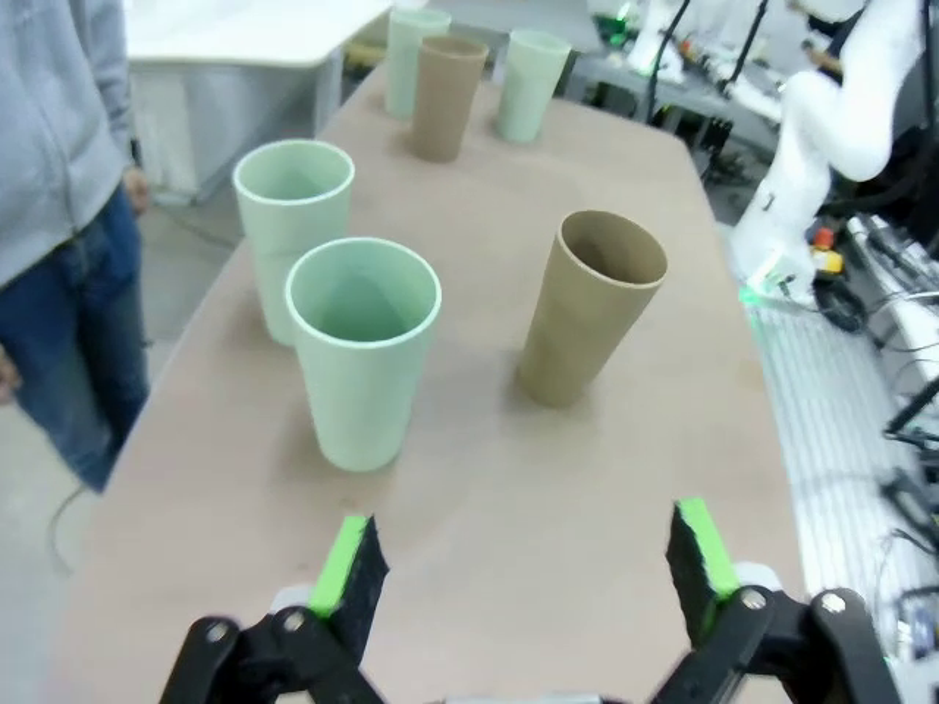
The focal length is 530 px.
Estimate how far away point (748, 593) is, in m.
0.08
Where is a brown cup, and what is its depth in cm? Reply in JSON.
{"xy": [597, 292], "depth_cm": 34.6}
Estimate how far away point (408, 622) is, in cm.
33.1
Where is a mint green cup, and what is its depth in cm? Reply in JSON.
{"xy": [363, 297], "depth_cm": 34.5}
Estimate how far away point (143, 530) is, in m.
0.33
